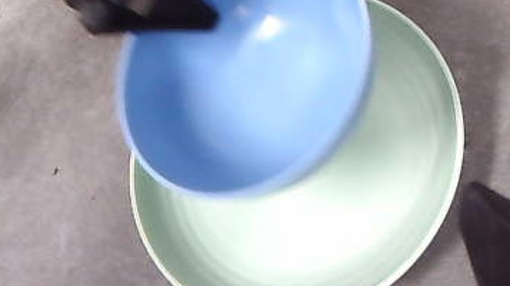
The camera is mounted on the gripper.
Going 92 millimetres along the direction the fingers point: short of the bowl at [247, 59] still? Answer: Yes
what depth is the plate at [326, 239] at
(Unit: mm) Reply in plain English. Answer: About 351 millimetres from the camera.
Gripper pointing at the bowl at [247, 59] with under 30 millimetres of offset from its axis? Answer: No
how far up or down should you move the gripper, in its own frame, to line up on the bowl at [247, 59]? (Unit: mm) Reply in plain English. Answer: The up/down offset of the bowl at [247, 59] from the tool axis, in the gripper's frame, is 62 millimetres down.
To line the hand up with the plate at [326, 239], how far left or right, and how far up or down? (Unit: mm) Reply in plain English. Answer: I'd say 56 millimetres to the right and 151 millimetres down.
